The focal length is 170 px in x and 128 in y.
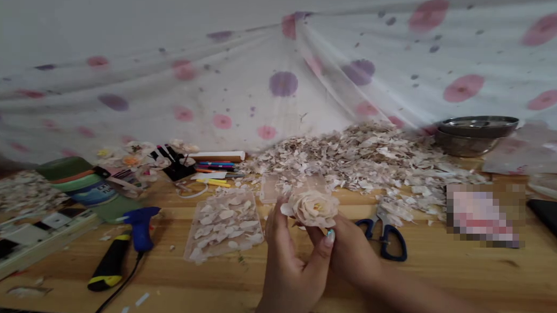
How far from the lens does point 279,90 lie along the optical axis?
55.5 cm

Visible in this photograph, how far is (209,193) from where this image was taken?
509 mm

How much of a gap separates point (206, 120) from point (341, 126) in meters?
0.506

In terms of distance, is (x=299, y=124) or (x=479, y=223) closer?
(x=479, y=223)

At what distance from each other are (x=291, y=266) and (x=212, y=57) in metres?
0.667

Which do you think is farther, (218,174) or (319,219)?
(218,174)

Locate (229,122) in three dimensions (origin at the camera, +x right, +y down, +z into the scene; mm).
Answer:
(-186, -171, 645)

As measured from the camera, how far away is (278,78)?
53.1cm

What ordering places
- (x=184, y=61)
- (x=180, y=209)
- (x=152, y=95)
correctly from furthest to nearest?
(x=152, y=95) → (x=184, y=61) → (x=180, y=209)

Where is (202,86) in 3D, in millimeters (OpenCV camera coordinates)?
(-248, -307, 566)

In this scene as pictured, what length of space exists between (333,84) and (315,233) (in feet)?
1.769

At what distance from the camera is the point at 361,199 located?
1.316 feet

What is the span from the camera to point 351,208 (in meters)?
0.373

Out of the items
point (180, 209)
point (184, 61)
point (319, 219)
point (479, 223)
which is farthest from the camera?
point (184, 61)

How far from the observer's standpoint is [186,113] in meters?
0.644

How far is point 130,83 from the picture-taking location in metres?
0.583

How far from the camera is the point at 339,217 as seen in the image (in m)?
0.197

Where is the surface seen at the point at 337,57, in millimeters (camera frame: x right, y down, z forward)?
(165, -363, 477)

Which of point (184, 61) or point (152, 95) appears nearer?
point (184, 61)

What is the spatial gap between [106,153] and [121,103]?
15.34 inches

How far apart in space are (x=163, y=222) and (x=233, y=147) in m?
0.417

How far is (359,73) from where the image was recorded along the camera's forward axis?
1.632 feet

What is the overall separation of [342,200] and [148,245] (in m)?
0.443
